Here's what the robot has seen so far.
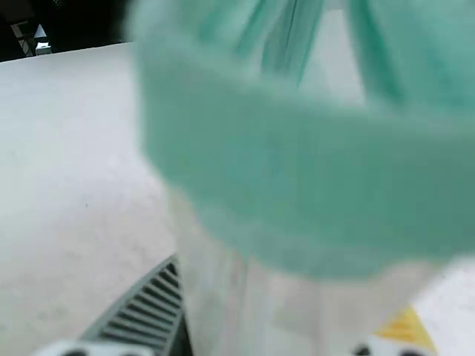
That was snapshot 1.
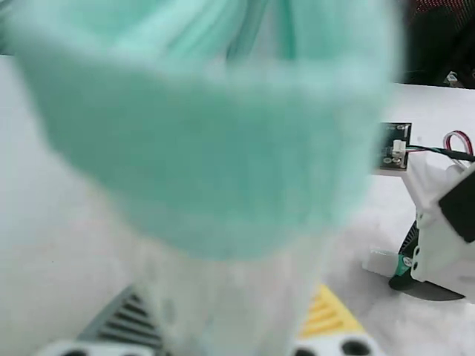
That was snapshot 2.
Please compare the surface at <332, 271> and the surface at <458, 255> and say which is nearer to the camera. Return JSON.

{"answer": "surface at <458, 255>"}

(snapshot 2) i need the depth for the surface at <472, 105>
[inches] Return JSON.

{"answer_in": 17.7}

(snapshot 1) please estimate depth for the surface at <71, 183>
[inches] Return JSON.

{"answer_in": 11.6}

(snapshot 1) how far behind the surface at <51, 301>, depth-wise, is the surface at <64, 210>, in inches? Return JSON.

{"answer_in": 1.9}

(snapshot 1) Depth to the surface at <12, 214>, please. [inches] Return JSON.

{"answer_in": 10.8}

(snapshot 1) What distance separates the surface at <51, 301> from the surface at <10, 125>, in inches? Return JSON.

{"answer_in": 8.4}

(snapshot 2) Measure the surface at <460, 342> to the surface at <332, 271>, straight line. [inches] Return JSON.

{"answer_in": 3.8}

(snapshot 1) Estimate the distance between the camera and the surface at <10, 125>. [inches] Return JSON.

{"answer_in": 13.7}

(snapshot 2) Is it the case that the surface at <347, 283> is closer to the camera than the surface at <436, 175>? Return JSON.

{"answer": false}

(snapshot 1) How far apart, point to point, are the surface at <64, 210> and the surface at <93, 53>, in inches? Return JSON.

{"answer_in": 9.7}

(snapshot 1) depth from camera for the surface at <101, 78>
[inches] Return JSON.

{"answer_in": 15.7}

